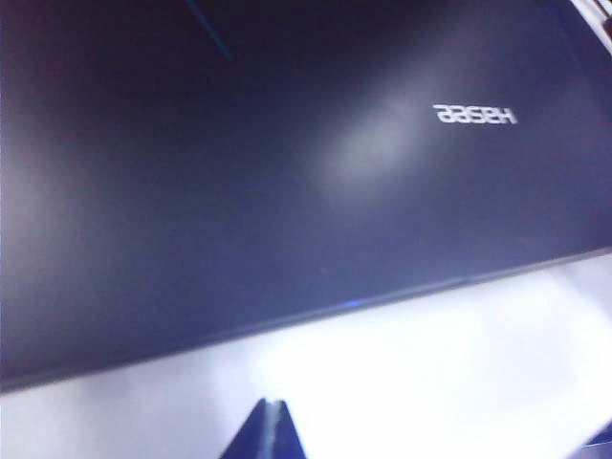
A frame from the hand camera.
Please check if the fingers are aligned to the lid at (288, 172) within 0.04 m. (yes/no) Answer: yes
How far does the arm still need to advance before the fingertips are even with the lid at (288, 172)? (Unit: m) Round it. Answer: 0.08
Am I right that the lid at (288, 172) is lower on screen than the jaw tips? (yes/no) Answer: no
